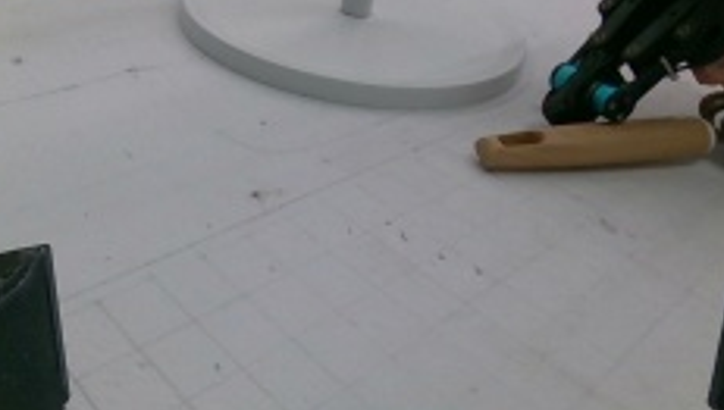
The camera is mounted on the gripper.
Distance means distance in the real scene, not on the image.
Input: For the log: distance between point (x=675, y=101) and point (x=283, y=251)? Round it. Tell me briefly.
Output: Around 30 cm, point to point.
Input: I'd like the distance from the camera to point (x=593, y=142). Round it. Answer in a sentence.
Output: It's 33 cm away.
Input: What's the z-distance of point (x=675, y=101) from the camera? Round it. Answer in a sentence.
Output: Point (x=675, y=101) sits about 43 cm away.
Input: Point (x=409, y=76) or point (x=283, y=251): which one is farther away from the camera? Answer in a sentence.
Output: I think point (x=409, y=76).
